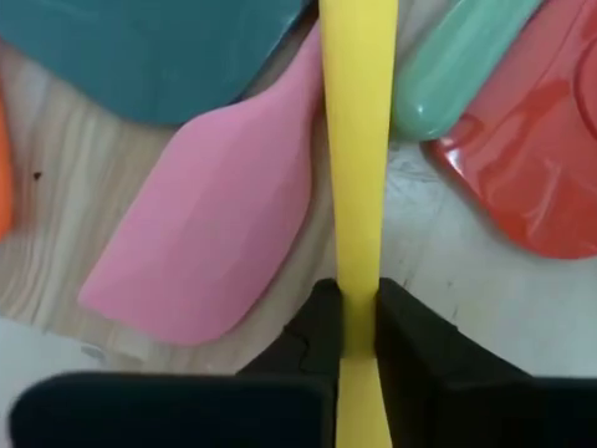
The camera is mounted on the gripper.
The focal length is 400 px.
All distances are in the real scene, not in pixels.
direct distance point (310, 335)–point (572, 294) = 66 mm
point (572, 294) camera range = 91 mm
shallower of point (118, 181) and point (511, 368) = point (511, 368)
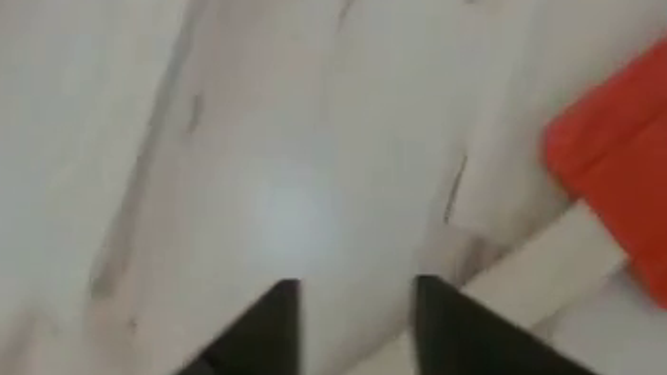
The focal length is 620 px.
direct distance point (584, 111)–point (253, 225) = 97 mm
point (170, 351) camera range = 179 mm
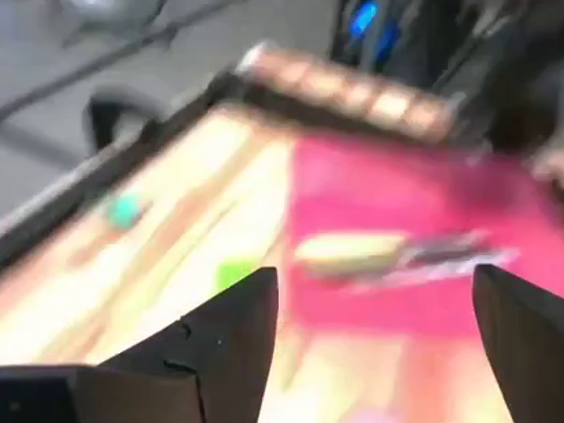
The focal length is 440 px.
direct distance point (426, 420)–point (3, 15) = 3159 mm
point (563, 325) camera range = 68 mm
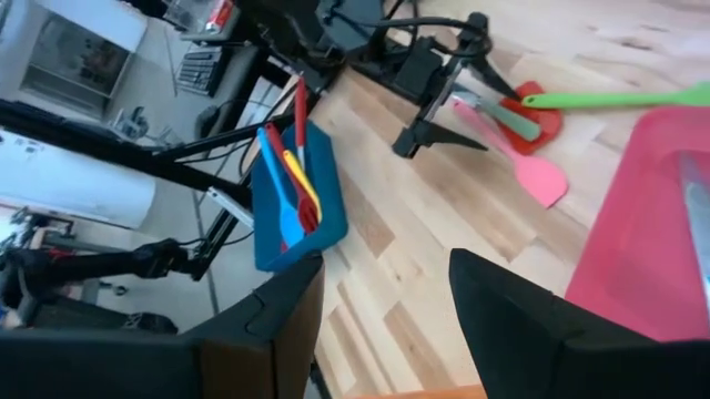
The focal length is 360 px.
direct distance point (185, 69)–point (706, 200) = 1482 mm
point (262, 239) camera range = 674 mm
